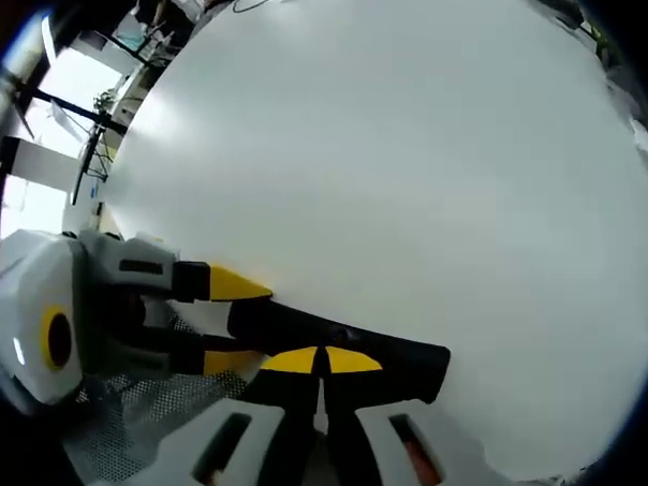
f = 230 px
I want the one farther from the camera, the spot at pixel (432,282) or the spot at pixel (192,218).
spot at pixel (192,218)
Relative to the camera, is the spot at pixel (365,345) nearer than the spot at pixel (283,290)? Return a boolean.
true
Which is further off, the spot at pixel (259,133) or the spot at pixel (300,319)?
spot at pixel (259,133)
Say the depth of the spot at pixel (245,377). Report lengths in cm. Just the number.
15.5
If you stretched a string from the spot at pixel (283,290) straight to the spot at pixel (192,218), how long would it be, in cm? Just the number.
13.3
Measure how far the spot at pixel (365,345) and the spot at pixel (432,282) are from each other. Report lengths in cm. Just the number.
5.5
